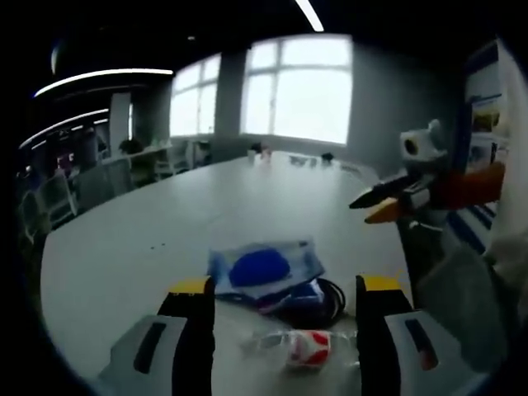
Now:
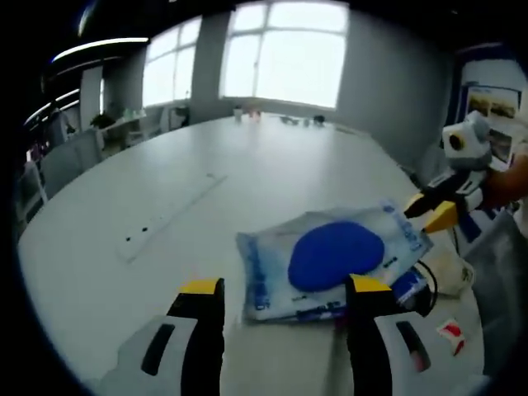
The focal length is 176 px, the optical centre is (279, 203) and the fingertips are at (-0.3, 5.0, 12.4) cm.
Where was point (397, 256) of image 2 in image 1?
[293, 274]
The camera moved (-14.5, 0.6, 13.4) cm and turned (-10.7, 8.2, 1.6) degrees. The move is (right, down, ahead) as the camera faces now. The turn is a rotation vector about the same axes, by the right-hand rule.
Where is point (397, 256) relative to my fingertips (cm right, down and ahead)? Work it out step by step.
In image 1: (293, 274)
Lens distortion: too large to triangulate
Estimated depth ≈ 15.7 cm
Right of the camera ≈ 13.0 cm
Down from the camera ≈ 5.9 cm
From the fingertips = (right, down, depth) - fingertips = (13.0, 5.9, 15.7) - (-0.3, 5.0, 12.4) = (13.3, 0.9, 3.3) cm
Between the fingers? no
